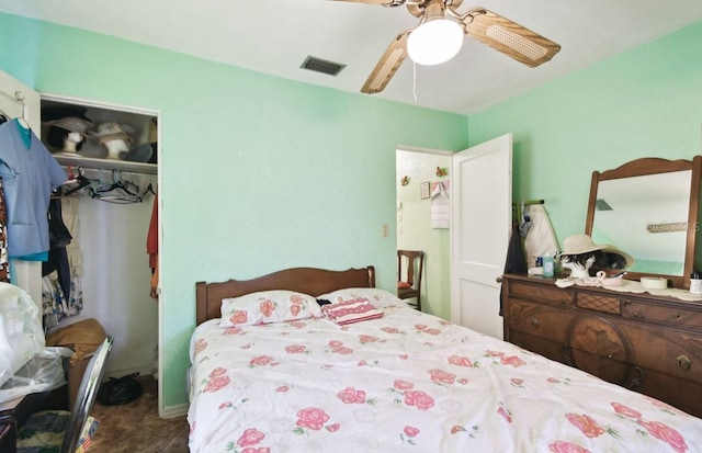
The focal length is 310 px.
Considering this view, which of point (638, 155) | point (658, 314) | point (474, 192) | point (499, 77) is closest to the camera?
point (658, 314)

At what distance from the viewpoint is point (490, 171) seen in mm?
2832

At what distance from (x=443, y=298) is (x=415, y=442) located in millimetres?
3124

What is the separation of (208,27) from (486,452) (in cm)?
246

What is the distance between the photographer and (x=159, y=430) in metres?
1.98

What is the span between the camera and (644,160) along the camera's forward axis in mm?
2078

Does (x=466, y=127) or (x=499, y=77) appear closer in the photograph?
(x=499, y=77)

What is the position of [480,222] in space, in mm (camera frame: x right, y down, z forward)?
(1238, -42, 2961)

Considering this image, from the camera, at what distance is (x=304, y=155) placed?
102 inches

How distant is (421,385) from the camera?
125cm

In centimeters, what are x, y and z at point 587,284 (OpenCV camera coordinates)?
(153, 38, 201)

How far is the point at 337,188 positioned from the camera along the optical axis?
8.95 ft

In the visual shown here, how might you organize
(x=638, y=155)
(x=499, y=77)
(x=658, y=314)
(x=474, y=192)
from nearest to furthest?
1. (x=658, y=314)
2. (x=638, y=155)
3. (x=499, y=77)
4. (x=474, y=192)

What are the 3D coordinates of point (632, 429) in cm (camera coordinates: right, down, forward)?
(85, 61, 94)

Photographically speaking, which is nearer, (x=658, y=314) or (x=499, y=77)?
(x=658, y=314)

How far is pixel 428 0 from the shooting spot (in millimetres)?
1271

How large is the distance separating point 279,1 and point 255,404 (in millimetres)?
1921

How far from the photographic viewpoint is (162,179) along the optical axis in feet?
7.00

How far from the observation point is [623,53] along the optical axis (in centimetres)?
216

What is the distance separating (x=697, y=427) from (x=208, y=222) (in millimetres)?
2561

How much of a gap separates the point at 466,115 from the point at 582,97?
45.2 inches

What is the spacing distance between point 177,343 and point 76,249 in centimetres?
125

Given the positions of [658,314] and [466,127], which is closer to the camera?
[658,314]
